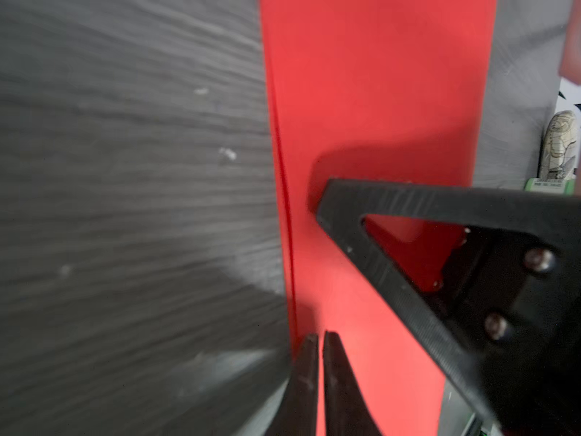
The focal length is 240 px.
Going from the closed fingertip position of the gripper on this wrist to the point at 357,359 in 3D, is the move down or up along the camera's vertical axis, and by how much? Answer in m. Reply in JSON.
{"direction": "down", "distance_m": 0.019}

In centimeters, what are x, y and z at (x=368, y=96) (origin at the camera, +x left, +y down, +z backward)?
(-2.8, -4.1, -8.5)

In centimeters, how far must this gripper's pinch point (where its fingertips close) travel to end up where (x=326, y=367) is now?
2.0

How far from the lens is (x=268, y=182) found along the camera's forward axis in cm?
7.4

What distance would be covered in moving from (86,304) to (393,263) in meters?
0.075

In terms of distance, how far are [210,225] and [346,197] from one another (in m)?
0.041

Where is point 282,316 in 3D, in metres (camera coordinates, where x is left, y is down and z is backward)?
(0.002, 0.032, -0.088)

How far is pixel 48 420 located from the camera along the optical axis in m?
0.056

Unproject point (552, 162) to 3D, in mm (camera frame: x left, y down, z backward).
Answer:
(-423, -83, -346)

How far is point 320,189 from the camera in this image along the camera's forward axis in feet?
0.286

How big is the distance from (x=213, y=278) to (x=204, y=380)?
0.095ft

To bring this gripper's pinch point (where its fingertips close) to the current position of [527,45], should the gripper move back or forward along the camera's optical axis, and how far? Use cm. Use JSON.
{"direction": "forward", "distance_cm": 11.9}

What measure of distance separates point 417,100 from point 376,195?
58 millimetres

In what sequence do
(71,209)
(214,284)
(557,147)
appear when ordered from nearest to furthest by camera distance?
(71,209), (214,284), (557,147)

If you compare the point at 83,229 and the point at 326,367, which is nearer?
the point at 83,229

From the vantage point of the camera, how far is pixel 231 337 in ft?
0.253

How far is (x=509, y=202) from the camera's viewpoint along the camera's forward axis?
5.5 cm

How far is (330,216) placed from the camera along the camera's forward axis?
8.0 centimetres

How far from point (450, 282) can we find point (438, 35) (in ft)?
0.326

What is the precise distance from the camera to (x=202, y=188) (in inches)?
2.50

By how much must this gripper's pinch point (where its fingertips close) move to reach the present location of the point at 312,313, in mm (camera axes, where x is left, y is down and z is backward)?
(1, -13, -1)

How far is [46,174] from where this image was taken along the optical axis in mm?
48

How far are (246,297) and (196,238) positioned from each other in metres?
0.024

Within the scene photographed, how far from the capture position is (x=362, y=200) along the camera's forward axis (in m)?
0.073

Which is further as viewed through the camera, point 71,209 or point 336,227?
point 336,227

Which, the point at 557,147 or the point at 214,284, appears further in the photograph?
the point at 557,147

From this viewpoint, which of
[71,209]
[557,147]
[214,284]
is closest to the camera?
[71,209]
